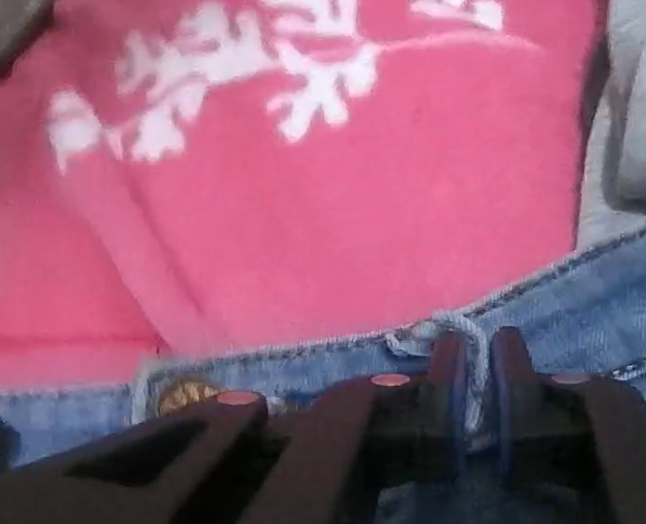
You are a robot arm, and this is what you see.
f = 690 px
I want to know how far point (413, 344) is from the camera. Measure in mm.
Roughly 137 mm from the viewpoint.
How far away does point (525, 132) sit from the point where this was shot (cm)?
Close to 19.4 cm.
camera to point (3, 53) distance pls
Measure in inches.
Approximately 9.8 in.
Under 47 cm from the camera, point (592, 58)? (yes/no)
Yes.
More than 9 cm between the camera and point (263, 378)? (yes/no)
Yes.
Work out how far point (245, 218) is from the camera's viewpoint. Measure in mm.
That's 201 mm.
